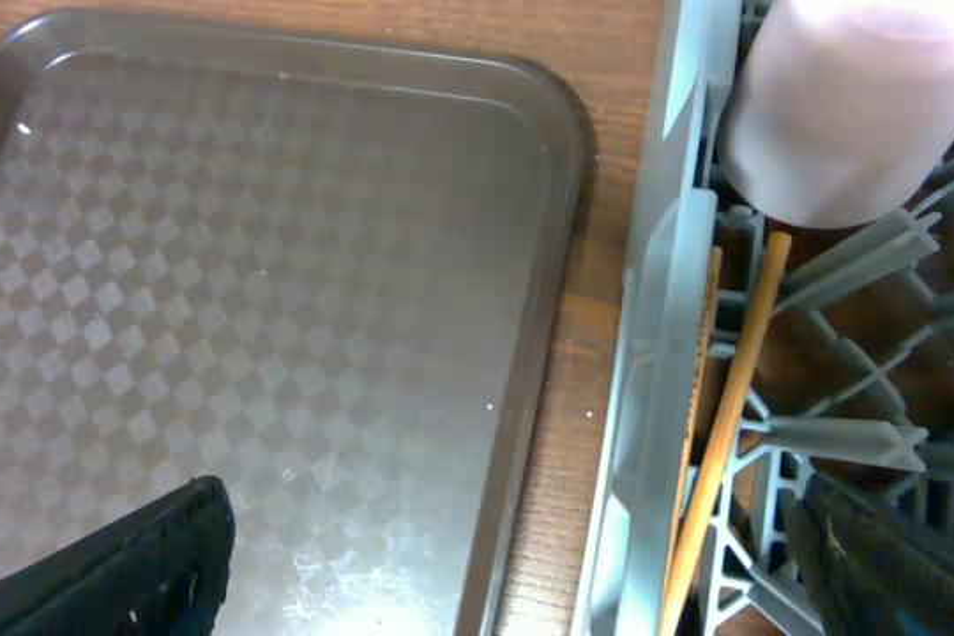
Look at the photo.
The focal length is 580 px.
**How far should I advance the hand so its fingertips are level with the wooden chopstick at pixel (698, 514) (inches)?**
3.2 inches

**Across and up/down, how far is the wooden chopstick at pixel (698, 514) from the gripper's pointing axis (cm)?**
right 6.8 centimeters and down 7.5 centimeters

